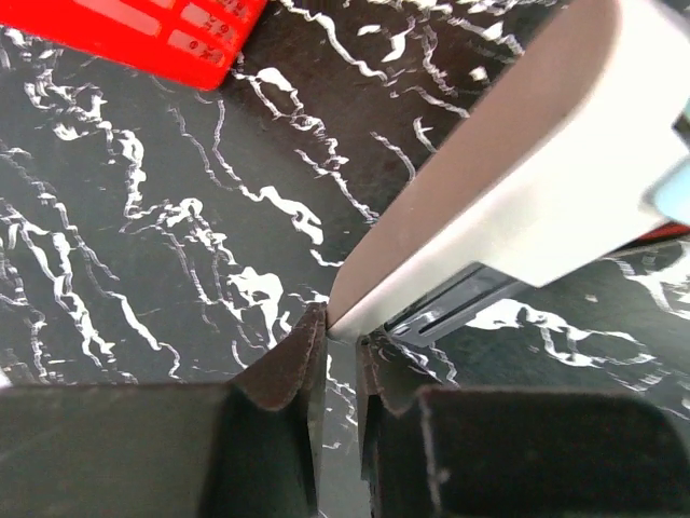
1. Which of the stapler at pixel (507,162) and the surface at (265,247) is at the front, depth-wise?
The stapler at pixel (507,162)
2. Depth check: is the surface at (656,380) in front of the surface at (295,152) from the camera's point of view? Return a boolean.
True
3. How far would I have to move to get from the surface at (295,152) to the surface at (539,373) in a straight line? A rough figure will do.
About 7 inches
